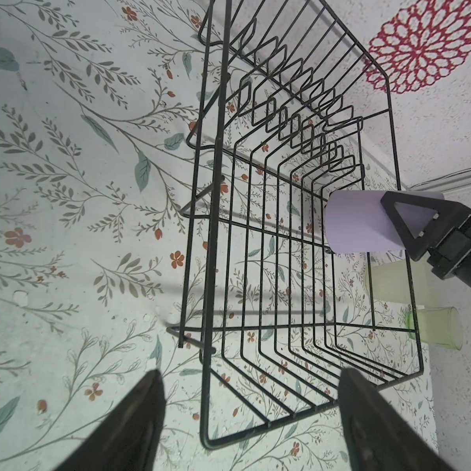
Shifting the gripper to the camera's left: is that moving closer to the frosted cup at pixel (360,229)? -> no
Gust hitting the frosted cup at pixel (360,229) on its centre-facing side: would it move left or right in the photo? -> right
